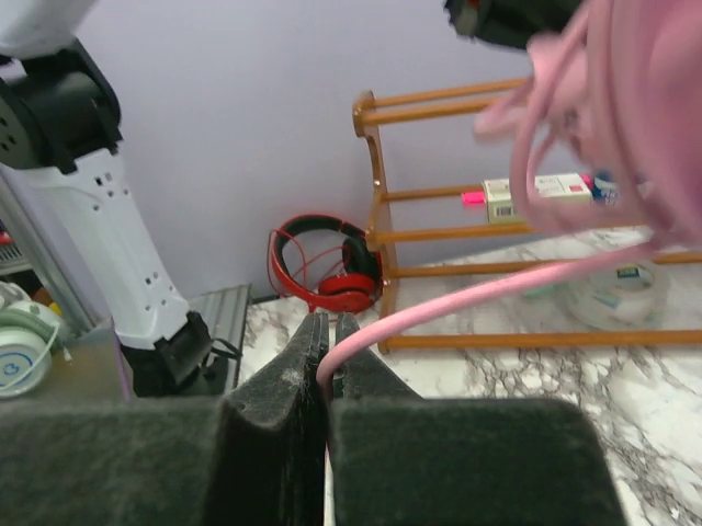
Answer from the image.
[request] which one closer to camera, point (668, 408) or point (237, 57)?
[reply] point (668, 408)
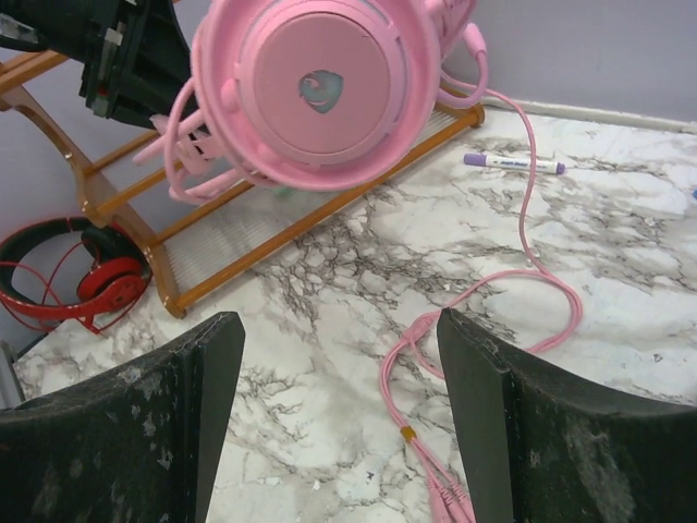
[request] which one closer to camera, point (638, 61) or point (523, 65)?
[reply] point (638, 61)
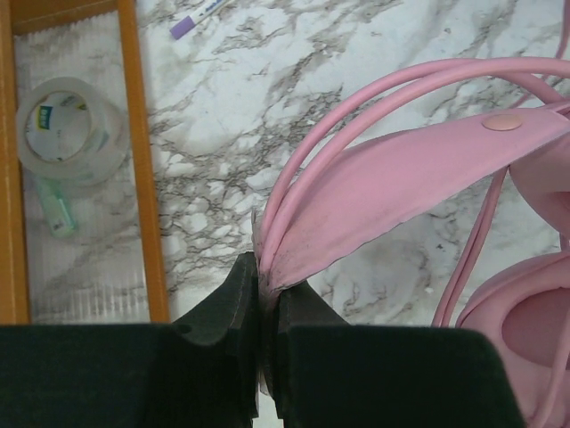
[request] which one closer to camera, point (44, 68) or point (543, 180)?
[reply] point (543, 180)
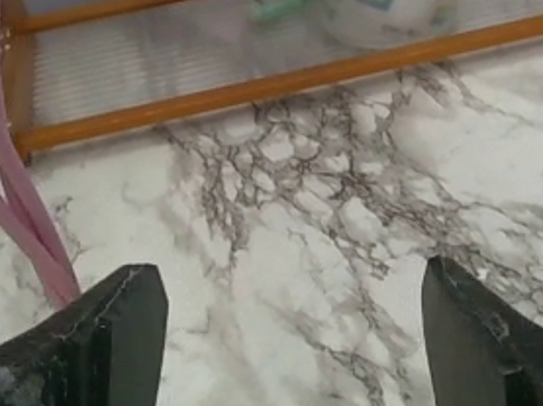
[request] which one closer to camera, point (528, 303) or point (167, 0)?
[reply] point (528, 303)
